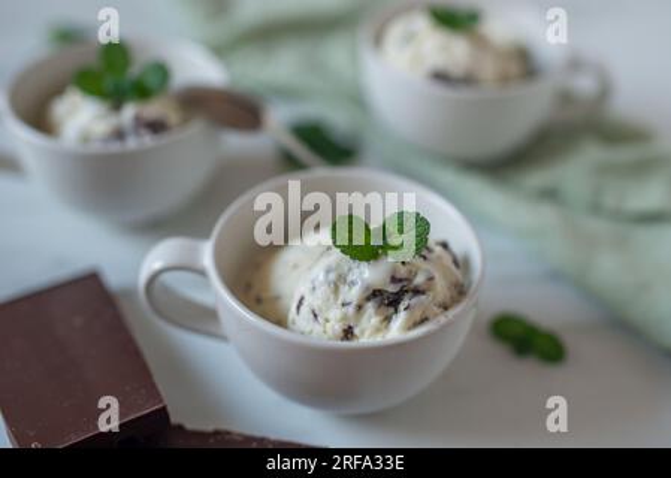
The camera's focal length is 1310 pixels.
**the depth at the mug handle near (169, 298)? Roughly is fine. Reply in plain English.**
Its depth is about 21 in.

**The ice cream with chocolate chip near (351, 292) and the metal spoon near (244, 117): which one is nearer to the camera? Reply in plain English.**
The ice cream with chocolate chip is nearer the lens.

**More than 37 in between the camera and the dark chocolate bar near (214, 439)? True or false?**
False.

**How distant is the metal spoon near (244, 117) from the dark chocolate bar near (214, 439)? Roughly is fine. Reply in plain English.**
They're about 7 in apart.

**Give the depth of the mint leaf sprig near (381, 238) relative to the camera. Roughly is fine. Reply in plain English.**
It's about 20 in away.

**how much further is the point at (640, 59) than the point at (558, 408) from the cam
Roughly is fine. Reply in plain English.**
Just about 8 in.

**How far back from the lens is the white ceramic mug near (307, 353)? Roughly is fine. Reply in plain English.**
The depth is 19 in.

